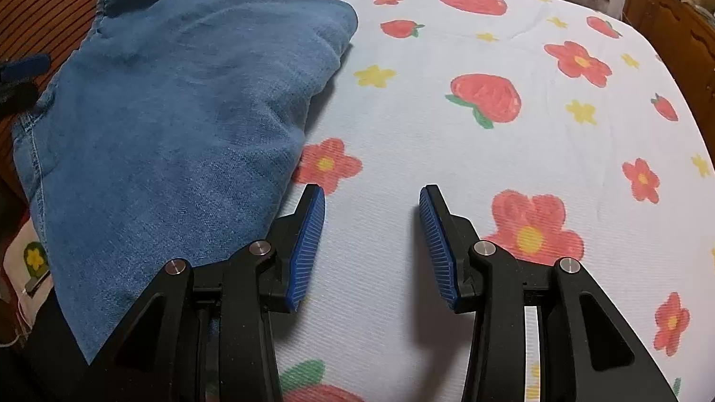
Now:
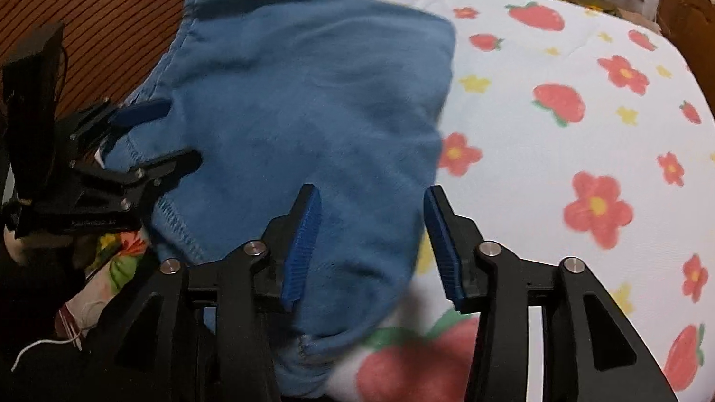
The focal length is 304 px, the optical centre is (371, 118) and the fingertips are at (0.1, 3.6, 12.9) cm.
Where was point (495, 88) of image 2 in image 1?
[401, 81]
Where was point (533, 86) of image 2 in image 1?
[452, 77]
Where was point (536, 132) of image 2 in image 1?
[447, 135]
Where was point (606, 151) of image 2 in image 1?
[548, 160]
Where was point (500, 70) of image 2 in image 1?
[413, 59]
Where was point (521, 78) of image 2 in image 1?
[438, 68]
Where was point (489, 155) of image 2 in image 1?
[373, 167]
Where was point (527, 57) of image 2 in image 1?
[452, 44]
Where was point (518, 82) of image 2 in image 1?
[434, 73]
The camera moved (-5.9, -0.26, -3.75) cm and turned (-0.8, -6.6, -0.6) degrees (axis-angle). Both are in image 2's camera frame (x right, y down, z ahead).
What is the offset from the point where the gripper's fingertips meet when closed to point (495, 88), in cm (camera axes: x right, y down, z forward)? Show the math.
In image 1: (401, 81)
Lens distortion: too large to triangulate
Depth ≈ 23.5 cm
Right of the camera ≈ 10.2 cm
Down from the camera ≈ -2.4 cm
Offset = (right, down, depth) - fingertips = (10.2, -2.4, 23.5) - (0.1, 3.6, 12.9) = (10.1, -6.0, 10.6) cm
If I closed now, would that point be between the fingertips? no
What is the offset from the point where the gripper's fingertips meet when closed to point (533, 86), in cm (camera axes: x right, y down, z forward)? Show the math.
In image 1: (452, 77)
Lens distortion: too large to triangulate
Depth ≈ 23.3 cm
Right of the camera ≈ 13.9 cm
Down from the camera ≈ -2.7 cm
Offset = (right, down, depth) - fingertips = (13.9, -2.7, 23.3) - (0.1, 3.6, 12.9) = (13.8, -6.3, 10.4) cm
If I closed now, would that point be between the fingertips? no
